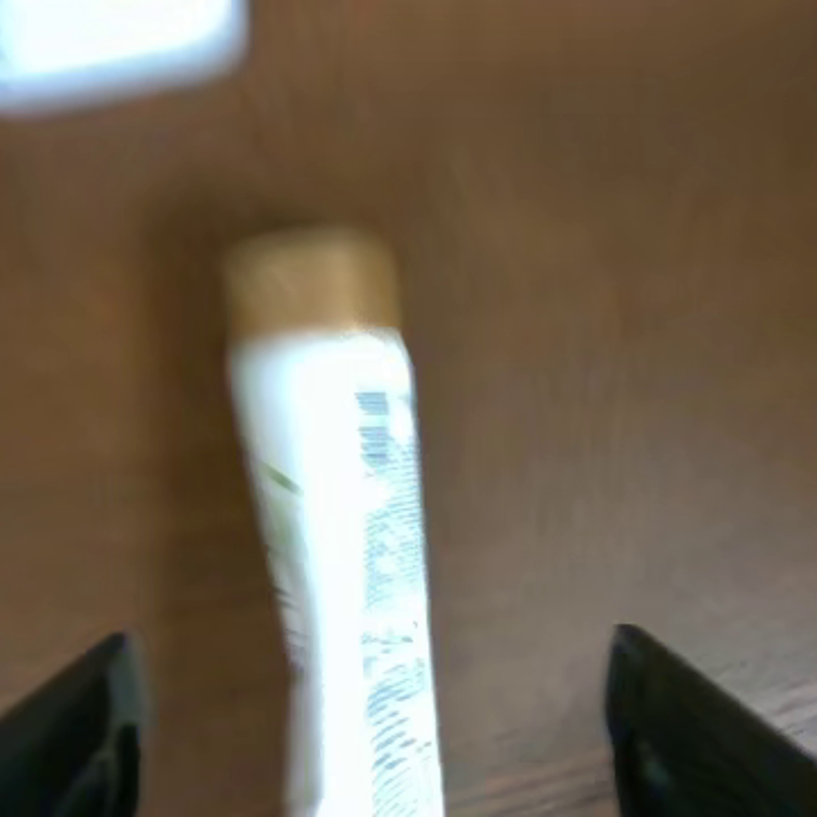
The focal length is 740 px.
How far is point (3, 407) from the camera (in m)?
0.210
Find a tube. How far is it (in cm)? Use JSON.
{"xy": [318, 352], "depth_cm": 17.8}
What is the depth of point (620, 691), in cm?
8.8
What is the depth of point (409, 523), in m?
0.183
